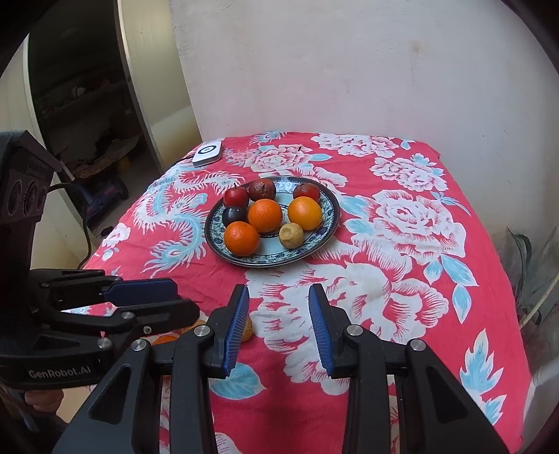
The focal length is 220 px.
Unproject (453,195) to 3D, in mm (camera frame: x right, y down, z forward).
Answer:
(255, -59, 236)

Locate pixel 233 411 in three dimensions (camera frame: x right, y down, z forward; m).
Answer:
(-0.032, 0.121, 0.107)

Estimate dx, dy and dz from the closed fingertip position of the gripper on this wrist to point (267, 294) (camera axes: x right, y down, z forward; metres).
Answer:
(-0.012, 0.014, 0.046)

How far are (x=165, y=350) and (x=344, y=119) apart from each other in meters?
0.474

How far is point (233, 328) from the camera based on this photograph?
0.273 feet

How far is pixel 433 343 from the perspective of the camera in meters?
0.117

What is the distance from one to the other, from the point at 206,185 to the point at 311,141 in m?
0.226

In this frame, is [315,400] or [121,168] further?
[121,168]

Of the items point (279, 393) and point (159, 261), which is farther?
point (159, 261)

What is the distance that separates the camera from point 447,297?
14.0cm

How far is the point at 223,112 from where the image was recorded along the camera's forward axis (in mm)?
446

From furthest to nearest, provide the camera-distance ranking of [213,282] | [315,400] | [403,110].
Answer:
1. [403,110]
2. [213,282]
3. [315,400]

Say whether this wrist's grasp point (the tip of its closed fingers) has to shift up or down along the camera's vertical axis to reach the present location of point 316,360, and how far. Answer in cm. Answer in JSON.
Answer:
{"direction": "down", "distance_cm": 5.1}

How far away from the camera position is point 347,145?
0.382 meters

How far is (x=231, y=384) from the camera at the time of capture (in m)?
0.123

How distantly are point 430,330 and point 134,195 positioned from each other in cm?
201.7

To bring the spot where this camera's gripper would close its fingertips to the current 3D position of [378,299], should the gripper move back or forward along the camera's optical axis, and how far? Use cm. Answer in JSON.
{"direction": "forward", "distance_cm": 2.6}

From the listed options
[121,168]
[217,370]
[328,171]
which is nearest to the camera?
[217,370]

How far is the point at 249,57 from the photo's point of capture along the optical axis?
1.101 ft

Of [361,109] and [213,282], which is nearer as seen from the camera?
[213,282]

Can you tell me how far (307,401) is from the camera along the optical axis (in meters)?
0.110

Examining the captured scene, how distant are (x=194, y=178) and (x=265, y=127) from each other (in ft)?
0.701

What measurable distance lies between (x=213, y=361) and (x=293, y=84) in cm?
47.2

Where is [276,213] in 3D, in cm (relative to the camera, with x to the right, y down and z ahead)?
(-0.3, -2.1, 20.9)

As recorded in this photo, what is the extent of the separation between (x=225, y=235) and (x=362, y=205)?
16.0 centimetres

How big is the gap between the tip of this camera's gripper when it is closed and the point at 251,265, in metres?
0.059

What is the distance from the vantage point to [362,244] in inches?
7.86
